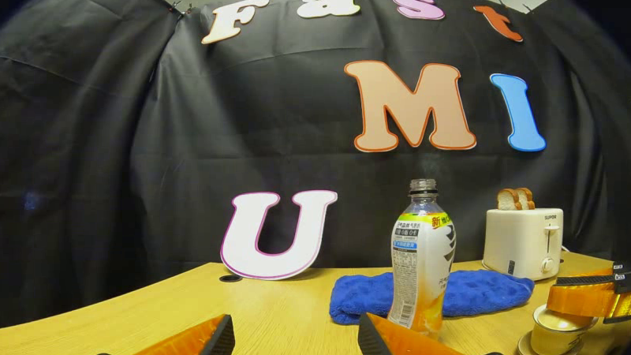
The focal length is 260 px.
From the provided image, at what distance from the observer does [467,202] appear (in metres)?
0.683

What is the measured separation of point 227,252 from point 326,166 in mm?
418

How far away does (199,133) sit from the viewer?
0.856m

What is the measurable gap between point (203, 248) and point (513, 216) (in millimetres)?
927

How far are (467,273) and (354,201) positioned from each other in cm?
41.0

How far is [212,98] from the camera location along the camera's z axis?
877mm

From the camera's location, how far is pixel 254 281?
56.4cm

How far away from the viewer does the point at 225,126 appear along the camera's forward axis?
2.809 ft

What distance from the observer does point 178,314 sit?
32.2 centimetres

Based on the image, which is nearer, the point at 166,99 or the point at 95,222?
the point at 95,222

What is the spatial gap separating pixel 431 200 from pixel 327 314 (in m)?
0.277

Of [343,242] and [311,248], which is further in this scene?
[343,242]

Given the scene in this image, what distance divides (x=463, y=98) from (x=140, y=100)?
3.821 ft

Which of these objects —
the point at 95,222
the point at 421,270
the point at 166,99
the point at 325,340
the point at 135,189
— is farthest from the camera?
the point at 166,99

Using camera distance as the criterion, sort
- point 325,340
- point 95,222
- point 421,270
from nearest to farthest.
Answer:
1. point 421,270
2. point 325,340
3. point 95,222

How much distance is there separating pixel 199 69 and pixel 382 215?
0.956 metres

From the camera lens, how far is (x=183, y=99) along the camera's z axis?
87.2 centimetres

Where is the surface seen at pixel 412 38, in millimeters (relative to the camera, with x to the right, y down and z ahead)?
(349, -582, 740)

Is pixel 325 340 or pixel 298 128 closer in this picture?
pixel 325 340

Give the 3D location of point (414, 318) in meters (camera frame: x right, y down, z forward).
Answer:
(0.107, 0.161, 0.210)

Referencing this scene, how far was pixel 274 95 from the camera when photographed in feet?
2.702

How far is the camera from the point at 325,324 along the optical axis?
32.0 cm

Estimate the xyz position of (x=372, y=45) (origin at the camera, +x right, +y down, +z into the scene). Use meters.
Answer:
(0.202, -0.530, 0.760)
